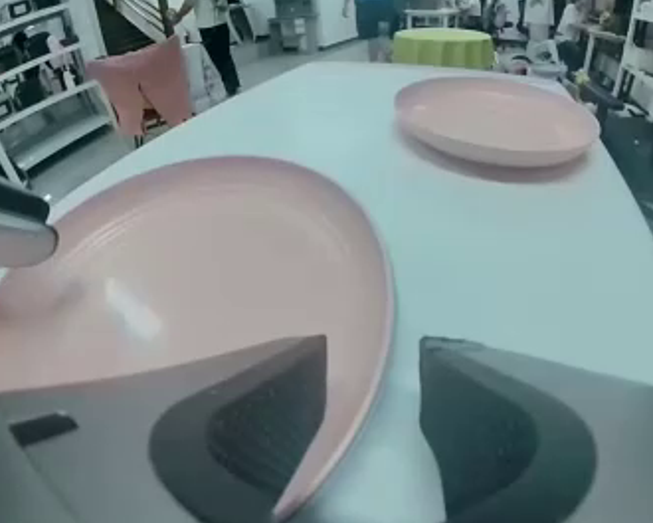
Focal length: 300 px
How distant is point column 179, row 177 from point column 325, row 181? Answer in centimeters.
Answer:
12.7 cm
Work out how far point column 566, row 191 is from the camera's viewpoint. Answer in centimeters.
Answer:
21.6 cm
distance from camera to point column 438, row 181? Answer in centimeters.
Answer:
25.1 cm
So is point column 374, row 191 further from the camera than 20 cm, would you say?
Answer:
yes
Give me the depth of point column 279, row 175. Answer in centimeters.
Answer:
21.8 cm
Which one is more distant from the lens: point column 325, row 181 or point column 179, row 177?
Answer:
point column 179, row 177
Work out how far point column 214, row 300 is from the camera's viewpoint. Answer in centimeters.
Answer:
18.8 cm
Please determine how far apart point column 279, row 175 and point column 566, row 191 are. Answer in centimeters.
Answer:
25.6 cm
